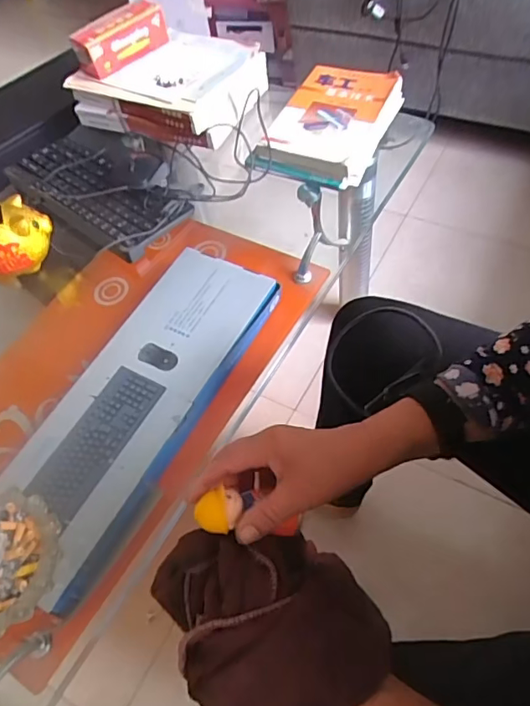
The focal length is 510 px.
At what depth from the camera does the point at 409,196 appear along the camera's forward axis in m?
1.486

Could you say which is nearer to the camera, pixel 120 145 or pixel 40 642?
pixel 40 642

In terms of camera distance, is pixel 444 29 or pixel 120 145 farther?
pixel 444 29

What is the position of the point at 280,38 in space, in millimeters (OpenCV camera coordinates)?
(48, -951, 1575)

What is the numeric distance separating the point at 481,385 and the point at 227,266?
0.528 meters

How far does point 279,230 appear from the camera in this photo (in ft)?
4.297

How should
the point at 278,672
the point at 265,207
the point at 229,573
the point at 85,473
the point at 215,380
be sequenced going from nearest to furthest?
the point at 278,672 → the point at 229,573 → the point at 85,473 → the point at 215,380 → the point at 265,207

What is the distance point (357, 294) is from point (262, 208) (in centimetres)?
32.1

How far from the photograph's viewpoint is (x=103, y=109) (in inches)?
35.29

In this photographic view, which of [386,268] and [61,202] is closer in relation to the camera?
[61,202]

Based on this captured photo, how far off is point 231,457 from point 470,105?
1288 millimetres

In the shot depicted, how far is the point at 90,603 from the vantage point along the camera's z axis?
25.18 inches

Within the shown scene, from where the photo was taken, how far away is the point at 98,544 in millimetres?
629

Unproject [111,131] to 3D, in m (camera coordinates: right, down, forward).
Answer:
(-0.271, -0.391, 0.918)

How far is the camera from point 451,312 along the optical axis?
1297 millimetres

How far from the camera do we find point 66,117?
96.2 centimetres

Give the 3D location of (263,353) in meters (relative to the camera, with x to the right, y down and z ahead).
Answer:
(-0.003, 0.001, 0.812)

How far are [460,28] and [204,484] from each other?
4.357ft

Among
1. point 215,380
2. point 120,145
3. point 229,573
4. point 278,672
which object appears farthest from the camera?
point 120,145

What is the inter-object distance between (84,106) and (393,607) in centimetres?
103.7

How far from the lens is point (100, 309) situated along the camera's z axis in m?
0.933

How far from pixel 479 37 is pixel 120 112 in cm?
89.6

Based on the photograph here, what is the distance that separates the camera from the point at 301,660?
326 millimetres
